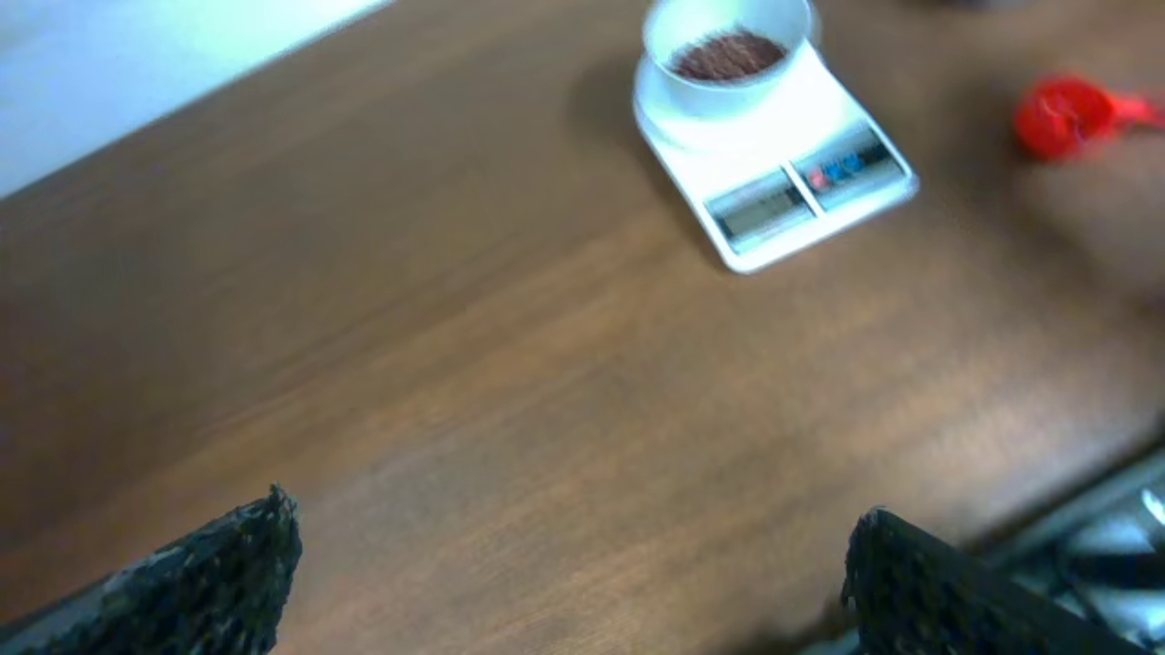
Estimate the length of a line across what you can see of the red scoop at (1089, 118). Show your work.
Real size ~ 4.7 cm
Opposite edges: (1077, 78), (1096, 141)
Size in pixels = sqrt((1096 - 1077)**2 + (141 - 78)**2) = 66 px
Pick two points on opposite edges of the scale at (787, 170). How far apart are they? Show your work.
Real size ~ 15.6 cm
Opposite edges: (680, 189), (840, 85)
Size in pixels = sqrt((840 - 680)**2 + (189 - 85)**2) = 191 px
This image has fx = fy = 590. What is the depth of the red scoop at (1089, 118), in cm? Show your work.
Depth = focal length * real size / size in pixels = 590 * 4.7 / 66 = 42.0 cm
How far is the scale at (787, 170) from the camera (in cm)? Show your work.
Depth = focal length * real size / size in pixels = 590 * 15.6 / 191 = 48.2 cm
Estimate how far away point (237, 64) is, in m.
0.66
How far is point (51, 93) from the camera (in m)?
0.60
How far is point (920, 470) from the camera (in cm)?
36.7
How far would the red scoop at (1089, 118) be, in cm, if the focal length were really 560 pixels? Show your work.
Depth = focal length * real size / size in pixels = 560 * 4.7 / 66 = 39.9 cm
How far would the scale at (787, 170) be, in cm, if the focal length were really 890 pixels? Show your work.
Depth = focal length * real size / size in pixels = 890 * 15.6 / 191 = 72.7 cm
